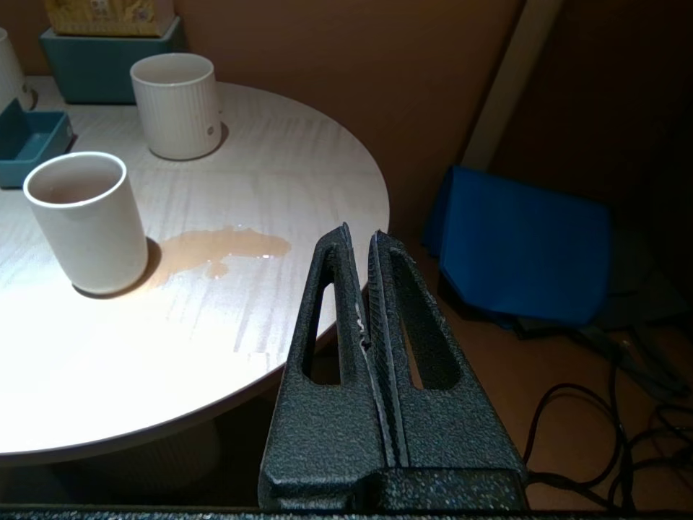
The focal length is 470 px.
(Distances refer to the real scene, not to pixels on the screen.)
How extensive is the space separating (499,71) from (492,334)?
42.5 cm

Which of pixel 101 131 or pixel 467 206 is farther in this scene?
pixel 467 206

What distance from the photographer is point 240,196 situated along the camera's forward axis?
50.2cm

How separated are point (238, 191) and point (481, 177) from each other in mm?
458

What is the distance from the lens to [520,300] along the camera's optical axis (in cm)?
74.1

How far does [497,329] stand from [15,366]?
650mm

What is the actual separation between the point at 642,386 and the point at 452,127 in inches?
20.21

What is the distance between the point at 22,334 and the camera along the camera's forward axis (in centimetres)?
35.0

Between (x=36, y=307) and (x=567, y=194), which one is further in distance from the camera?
(x=567, y=194)

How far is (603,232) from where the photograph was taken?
30.95 inches

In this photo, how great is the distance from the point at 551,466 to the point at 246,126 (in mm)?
600

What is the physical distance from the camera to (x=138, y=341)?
352 millimetres

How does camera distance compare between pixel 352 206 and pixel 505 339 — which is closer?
pixel 352 206

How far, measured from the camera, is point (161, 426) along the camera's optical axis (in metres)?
0.305

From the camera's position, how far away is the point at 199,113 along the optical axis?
1.701 feet

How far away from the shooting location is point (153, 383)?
32.5 cm

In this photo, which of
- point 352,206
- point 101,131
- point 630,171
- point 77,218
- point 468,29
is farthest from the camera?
point 630,171

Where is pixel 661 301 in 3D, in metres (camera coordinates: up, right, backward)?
(-0.067, 0.509, -0.758)

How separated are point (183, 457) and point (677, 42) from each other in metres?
0.963

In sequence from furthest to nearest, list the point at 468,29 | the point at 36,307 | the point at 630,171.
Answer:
the point at 630,171, the point at 468,29, the point at 36,307

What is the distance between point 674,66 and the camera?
0.690 m

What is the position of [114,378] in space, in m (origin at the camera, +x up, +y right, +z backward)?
(-0.086, -0.169, -0.326)

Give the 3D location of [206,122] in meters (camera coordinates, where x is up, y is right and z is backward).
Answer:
(0.161, -0.165, -0.533)
